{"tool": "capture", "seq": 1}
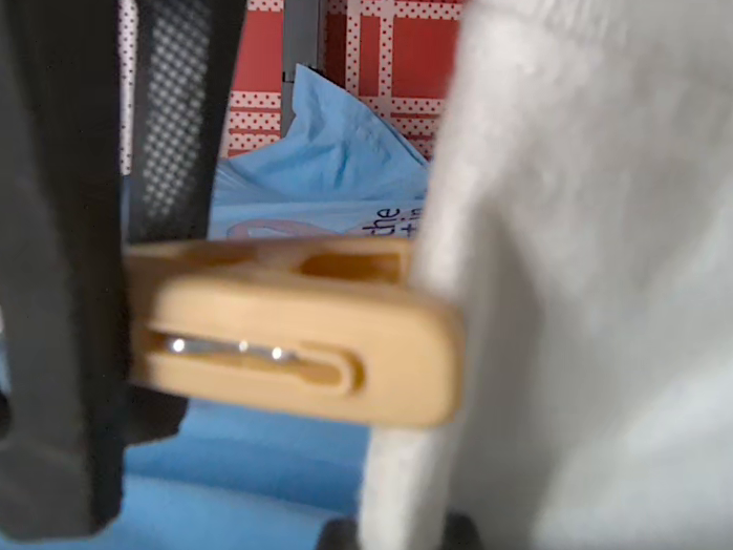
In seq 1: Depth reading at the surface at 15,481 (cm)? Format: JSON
{"estimate_cm": 8.8}
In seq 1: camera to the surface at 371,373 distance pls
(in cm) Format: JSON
{"estimate_cm": 7.6}
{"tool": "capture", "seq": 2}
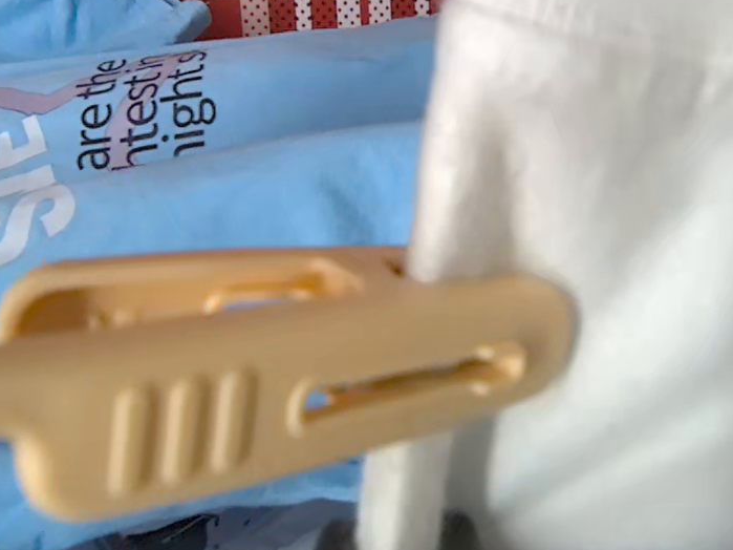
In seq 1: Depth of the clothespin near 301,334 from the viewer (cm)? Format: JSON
{"estimate_cm": 7.7}
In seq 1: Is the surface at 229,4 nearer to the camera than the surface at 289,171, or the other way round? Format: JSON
{"estimate": "surface at 229,4"}
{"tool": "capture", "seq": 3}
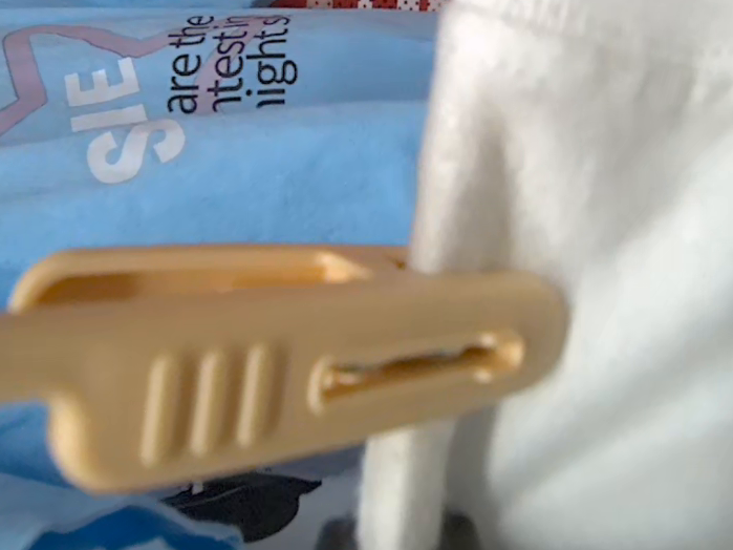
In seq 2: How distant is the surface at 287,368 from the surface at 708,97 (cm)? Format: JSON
{"estimate_cm": 5.0}
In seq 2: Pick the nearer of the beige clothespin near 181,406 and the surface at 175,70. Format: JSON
{"estimate": "beige clothespin near 181,406"}
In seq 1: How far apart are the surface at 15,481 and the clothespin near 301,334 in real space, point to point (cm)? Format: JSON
{"estimate_cm": 3.9}
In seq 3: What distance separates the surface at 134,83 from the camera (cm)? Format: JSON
{"estimate_cm": 33.4}
